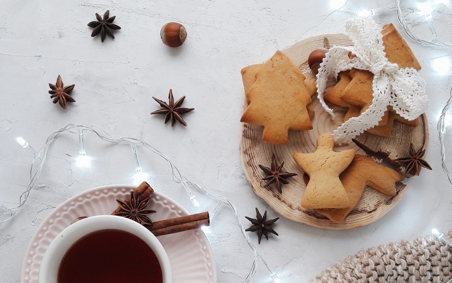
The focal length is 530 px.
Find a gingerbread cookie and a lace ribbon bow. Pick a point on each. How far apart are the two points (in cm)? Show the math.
Gingerbread cookie: at (278, 100), depth ≈ 37.5 cm
Lace ribbon bow: at (382, 82), depth ≈ 37.0 cm
Difference in the image plane ≈ 7.3 cm
Depth difference = 37.5 - 37.0 = 0.5 cm
Total distance = sqrt(difference in the image plane^2 + depth difference^2) = sqrt(7.3^2 + 0.5^2) = 7.3 cm
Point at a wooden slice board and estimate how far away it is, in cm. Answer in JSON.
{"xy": [308, 144], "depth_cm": 39.4}
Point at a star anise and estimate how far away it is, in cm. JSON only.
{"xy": [172, 109], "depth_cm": 39.9}
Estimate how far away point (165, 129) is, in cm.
40.3
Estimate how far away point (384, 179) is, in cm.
37.8
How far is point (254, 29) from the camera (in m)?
0.42
